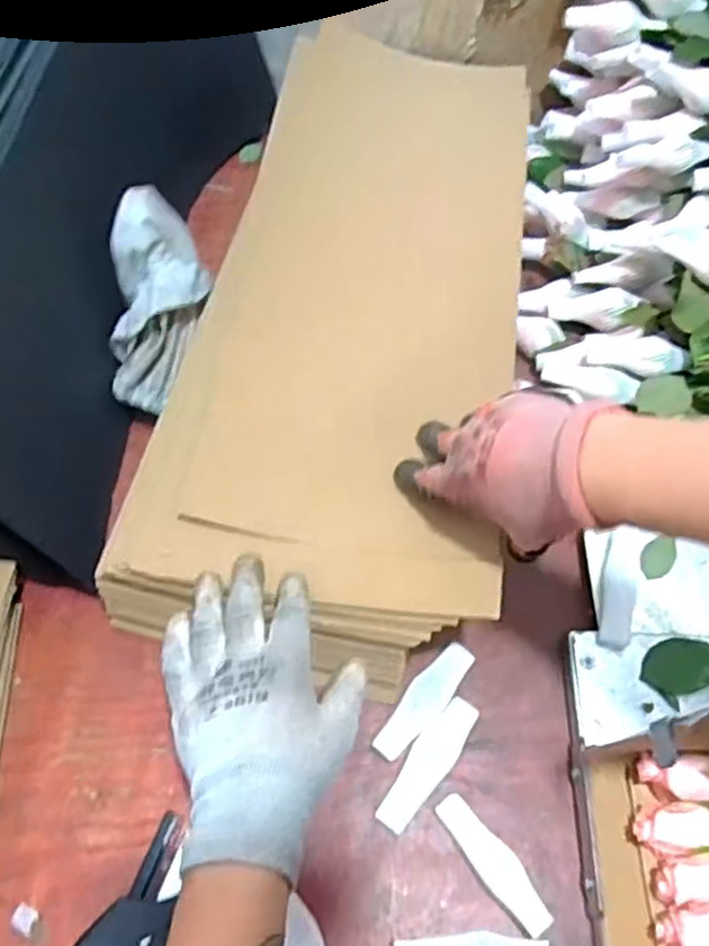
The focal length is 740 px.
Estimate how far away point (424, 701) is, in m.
0.494
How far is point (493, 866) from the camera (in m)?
0.451
